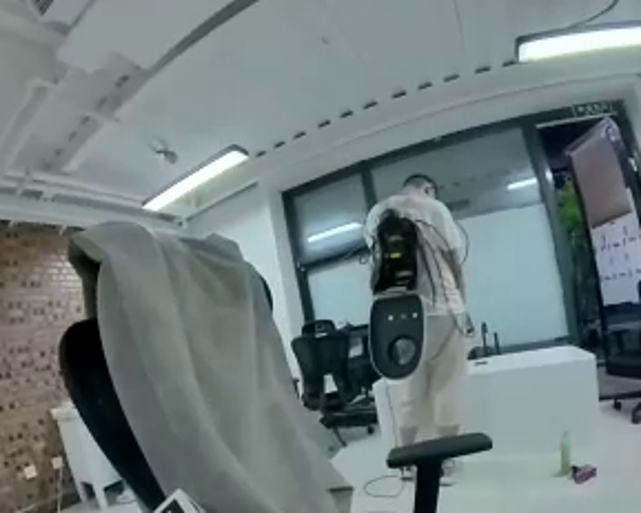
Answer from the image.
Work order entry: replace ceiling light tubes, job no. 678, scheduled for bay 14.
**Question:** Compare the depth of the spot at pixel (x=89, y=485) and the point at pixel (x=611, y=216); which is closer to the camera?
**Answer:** spot at pixel (x=89, y=485)

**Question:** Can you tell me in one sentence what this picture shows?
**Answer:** A person in light clothing, seen from behind with a dark device and cables on their back, stands in a white office-like room, with a grey cloth draped over a chair in the foreground.

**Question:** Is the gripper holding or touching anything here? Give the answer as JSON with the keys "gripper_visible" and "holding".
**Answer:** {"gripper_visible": false, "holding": null}

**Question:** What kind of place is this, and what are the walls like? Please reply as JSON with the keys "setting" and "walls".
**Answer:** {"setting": "indoor office-like room", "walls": ["white wall", "brick-patterned wall", "dark-framed glass panels"]}

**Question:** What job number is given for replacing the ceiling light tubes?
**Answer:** Job no. 678

